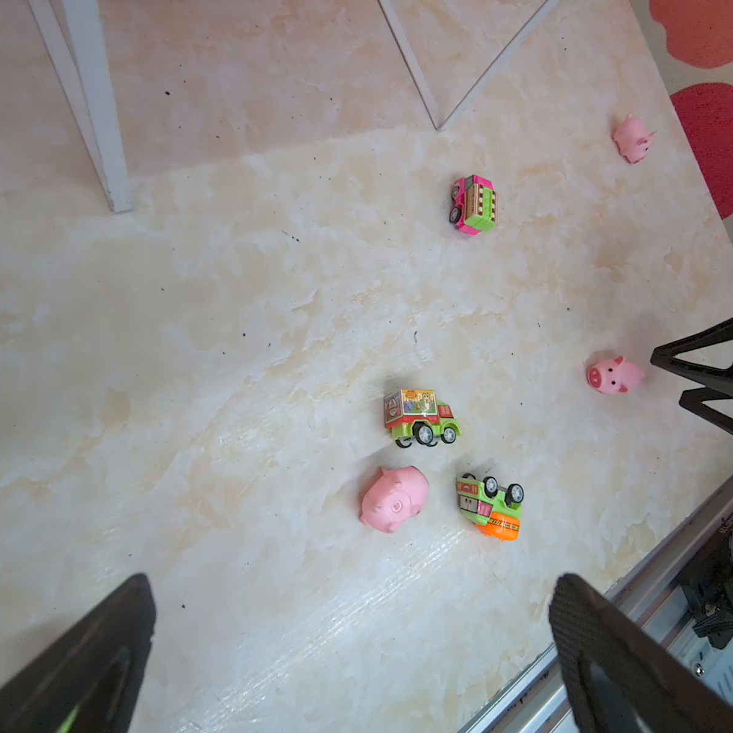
gripper has to go right for the pink pig @ <394, 499>? (Y/N)
Y

What's the spacing between the jaw tips and the green-orange vehicle @ <419, 418>? Round it.
My estimate: 20 cm.

How far ahead of the fingertips, in the direction they point, is the pink pig @ <394, 499>? Round it.
Close to 14 cm.

